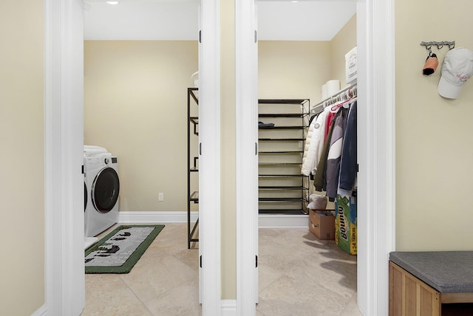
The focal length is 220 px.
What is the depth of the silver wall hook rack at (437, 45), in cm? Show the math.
Edges: (420, 45), (455, 45)
Real size ≈ 20.9 cm
Size in the image = 455 - 420 = 35 px
Distance = focal length · real size / size in the image = 220 · 20.9 / 35 = 131.4 cm
